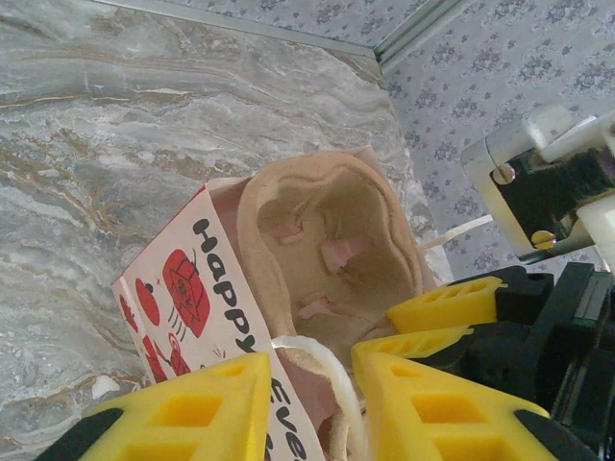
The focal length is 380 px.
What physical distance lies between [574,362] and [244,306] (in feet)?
0.43

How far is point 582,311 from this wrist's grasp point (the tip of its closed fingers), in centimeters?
8.8

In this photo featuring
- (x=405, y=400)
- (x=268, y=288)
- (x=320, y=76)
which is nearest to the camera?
(x=405, y=400)

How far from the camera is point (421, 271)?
0.22 metres

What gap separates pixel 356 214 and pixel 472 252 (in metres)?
0.60

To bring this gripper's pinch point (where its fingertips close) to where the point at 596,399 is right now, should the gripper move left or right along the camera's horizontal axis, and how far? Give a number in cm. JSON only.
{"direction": "right", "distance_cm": 7.0}

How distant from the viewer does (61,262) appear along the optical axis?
1.114ft

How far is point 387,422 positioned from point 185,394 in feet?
0.12

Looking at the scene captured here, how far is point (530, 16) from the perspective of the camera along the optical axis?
1.982 ft

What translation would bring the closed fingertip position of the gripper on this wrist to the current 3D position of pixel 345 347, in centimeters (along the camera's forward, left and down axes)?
(9.0, -1.5, 2.1)

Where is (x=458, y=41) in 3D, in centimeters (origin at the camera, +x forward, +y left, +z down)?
(69.7, -27.3, -35.3)

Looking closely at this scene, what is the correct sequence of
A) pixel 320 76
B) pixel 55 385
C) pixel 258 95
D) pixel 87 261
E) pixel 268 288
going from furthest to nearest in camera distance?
pixel 320 76, pixel 258 95, pixel 87 261, pixel 55 385, pixel 268 288

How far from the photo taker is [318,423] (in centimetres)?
16.4

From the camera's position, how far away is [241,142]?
0.50m

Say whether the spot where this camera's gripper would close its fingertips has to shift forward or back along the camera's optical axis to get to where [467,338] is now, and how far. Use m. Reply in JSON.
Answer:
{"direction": "forward", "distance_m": 0.033}

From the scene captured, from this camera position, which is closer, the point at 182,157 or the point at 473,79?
the point at 182,157

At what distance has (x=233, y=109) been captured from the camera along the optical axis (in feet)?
1.66

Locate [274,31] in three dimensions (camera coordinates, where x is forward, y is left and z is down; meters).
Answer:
(0.608, 0.061, -0.324)

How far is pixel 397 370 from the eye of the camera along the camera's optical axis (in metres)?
0.08

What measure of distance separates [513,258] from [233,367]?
0.72 metres

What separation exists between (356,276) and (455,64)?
638 millimetres

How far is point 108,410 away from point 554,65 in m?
0.74

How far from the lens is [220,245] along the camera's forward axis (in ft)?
0.60

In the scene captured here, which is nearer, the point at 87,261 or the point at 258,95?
the point at 87,261

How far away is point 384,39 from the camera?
768 mm

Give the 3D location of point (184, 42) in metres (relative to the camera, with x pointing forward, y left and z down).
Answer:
(0.488, 0.166, -0.246)

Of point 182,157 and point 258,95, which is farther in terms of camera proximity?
point 258,95
